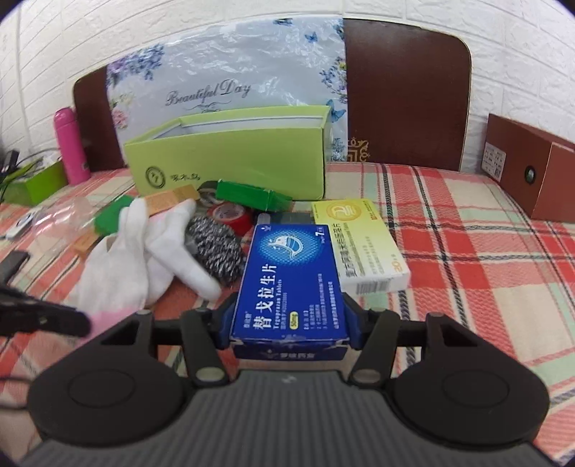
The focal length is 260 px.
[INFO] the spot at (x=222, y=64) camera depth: 374 millimetres.
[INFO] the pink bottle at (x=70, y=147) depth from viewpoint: 453 millimetres.
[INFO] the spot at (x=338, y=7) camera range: 307 millimetres.
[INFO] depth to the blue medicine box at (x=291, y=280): 131 millimetres.
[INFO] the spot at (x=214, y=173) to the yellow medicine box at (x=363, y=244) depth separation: 96 millimetres.
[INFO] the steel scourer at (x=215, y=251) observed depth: 210 millimetres.
